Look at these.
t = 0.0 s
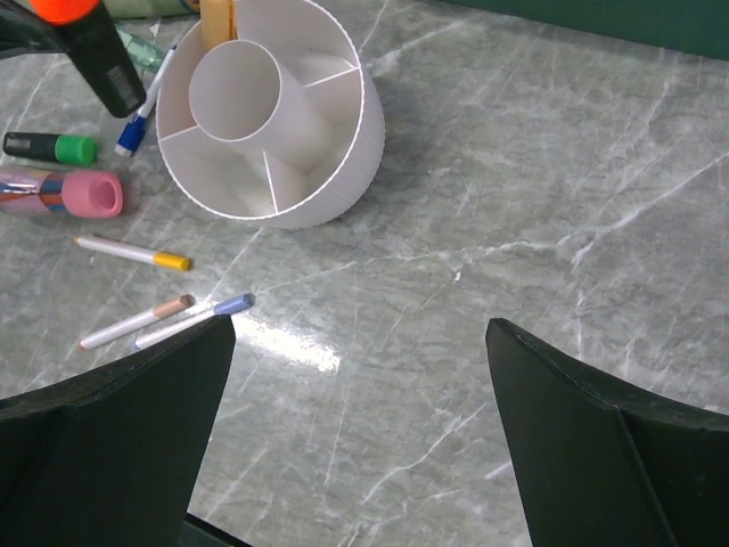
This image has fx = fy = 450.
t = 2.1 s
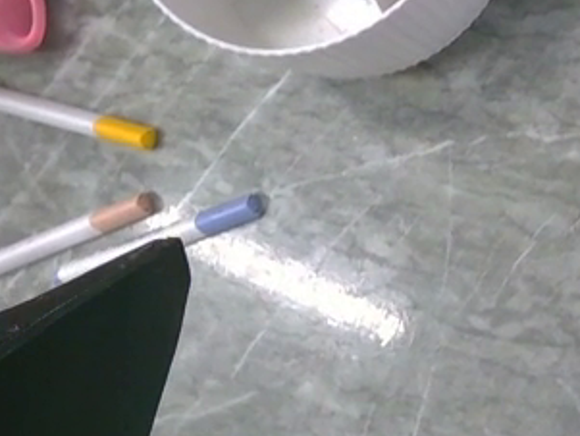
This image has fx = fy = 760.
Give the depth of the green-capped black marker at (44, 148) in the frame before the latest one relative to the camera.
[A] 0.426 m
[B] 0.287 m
[A] 0.426 m
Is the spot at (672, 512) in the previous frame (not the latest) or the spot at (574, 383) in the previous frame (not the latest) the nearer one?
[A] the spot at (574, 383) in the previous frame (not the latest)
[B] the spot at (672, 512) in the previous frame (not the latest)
[B] the spot at (672, 512) in the previous frame (not the latest)
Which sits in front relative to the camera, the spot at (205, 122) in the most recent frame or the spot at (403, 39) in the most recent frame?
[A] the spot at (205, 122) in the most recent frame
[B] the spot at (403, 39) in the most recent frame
[B] the spot at (403, 39) in the most recent frame
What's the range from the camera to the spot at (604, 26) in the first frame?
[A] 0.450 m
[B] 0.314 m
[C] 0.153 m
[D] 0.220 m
[B] 0.314 m
